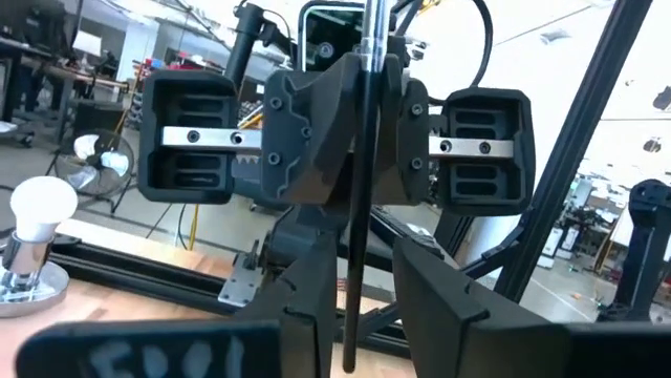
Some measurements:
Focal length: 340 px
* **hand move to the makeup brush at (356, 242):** Left 4 mm; up 1 mm; forward 5 mm.
